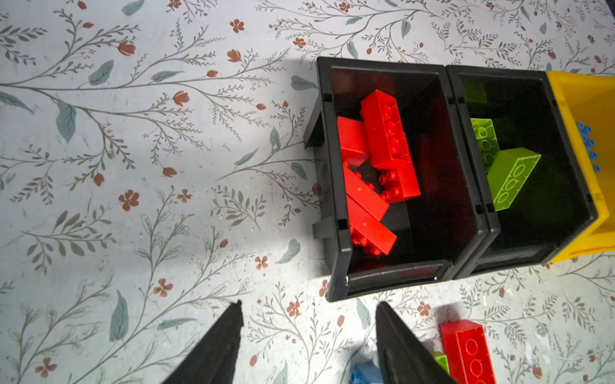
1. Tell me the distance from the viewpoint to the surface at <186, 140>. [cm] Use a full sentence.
The surface at <186, 140> lies at roughly 21.3 cm from the camera.
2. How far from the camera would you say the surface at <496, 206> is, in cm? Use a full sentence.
The surface at <496, 206> has a depth from the camera of 24.3 cm.
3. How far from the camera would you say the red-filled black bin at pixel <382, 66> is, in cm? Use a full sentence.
The scene depth at the red-filled black bin at pixel <382, 66> is 18.0 cm.
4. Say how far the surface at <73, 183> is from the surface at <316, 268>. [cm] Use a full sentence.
The Euclidean distance from the surface at <73, 183> to the surface at <316, 268> measures 22.7 cm.
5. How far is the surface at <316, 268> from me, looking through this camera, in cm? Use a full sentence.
Relative to the camera, the surface at <316, 268> sits at a depth of 21.1 cm.
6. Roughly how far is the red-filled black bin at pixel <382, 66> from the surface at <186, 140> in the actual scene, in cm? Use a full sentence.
Between the red-filled black bin at pixel <382, 66> and the surface at <186, 140>, the distance is 19.2 cm.
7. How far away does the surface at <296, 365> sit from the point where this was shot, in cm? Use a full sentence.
The distance from the camera to the surface at <296, 365> is 19.0 cm.
